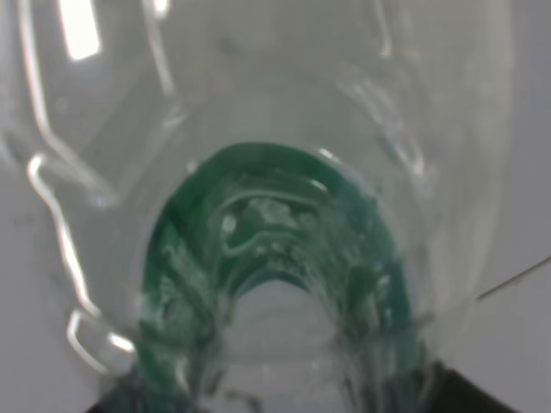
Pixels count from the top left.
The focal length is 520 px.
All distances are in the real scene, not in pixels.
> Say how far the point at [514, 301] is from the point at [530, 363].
6 cm
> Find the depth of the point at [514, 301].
37 cm
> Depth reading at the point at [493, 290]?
36 cm
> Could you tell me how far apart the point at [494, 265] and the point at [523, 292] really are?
4 cm
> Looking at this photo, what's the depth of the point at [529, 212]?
35 cm
